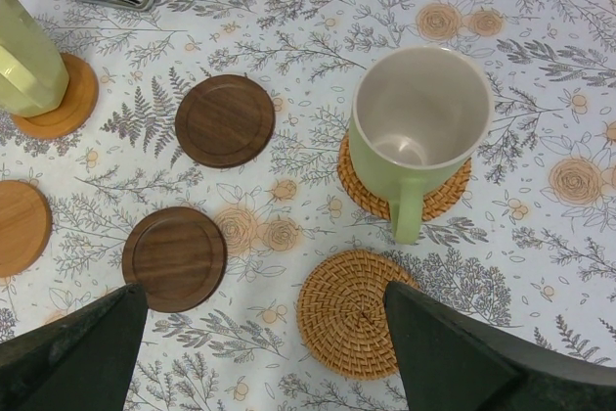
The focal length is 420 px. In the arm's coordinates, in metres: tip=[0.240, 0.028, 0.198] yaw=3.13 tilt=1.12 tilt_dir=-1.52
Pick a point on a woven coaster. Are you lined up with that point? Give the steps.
Woven coaster: at (341, 317)
Where the gripper would land if lowered straight down: (297, 319)
Offset right in the picture ≈ 0.034 m
Offset up in the picture ≈ 0.001 m
Picture right, in the arm's axes = (cos(yaw), sin(yaw)) = (cos(3.13), sin(3.13)) = (-1.000, 0.012)
Picture up, in the arm's axes = (-sin(yaw), cos(yaw)) = (-0.012, -1.000)
Move = offset right × picture right + offset up × picture up = 0.034 × (-1.000, 0.012) + 0.001 × (-0.012, -1.000) = (-0.034, -0.001) m
New position = tip + move = (0.240, 0.028) + (-0.034, -0.001) = (0.206, 0.027) m
Distance to move = √((-0.034)² + (-0.001)²) = 0.034 m
Lined up (within 0.02 m)? 0.034 ≥ 0.02, so no
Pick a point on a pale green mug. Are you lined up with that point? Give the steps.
Pale green mug: at (422, 103)
Where the gripper would land if lowered straight down: (297, 319)
Offset right in the picture ≈ 0.094 m
Offset up in the picture ≈ 0.145 m
Picture right, in the arm's axes = (cos(yaw), sin(yaw)) = (cos(3.13), sin(3.13)) = (-1.000, 0.012)
Picture up, in the arm's axes = (-sin(yaw), cos(yaw)) = (-0.012, -1.000)
Move = offset right × picture right + offset up × picture up = 0.094 × (-1.000, 0.012) + 0.145 × (-0.012, -1.000) = (-0.096, -0.144) m
New position = tip + move = (0.240, 0.028) + (-0.096, -0.144) = (0.144, -0.116) m
Distance to move = √((-0.096)² + (-0.144)²) = 0.173 m
Lined up (within 0.02 m)? 0.173 ≥ 0.02, so no
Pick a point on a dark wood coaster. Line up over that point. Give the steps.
Dark wood coaster: at (224, 122)
Where the gripper would land if lowered straight down: (297, 319)
Offset right in the picture ≈ -0.062 m
Offset up in the picture ≈ 0.172 m
Picture right, in the arm's axes = (cos(yaw), sin(yaw)) = (cos(3.13), sin(3.13)) = (-1.000, 0.012)
Picture up, in the arm's axes = (-sin(yaw), cos(yaw)) = (-0.012, -1.000)
Move = offset right × picture right + offset up × picture up = -0.062 × (-1.000, 0.012) + 0.172 × (-0.012, -1.000) = (0.060, -0.173) m
New position = tip + move = (0.240, 0.028) + (0.060, -0.173) = (0.300, -0.145) m
Distance to move = √(0.060² + (-0.173)²) = 0.183 m
Lined up before moving (within 0.02 m)? 0.183 ≥ 0.02, so no
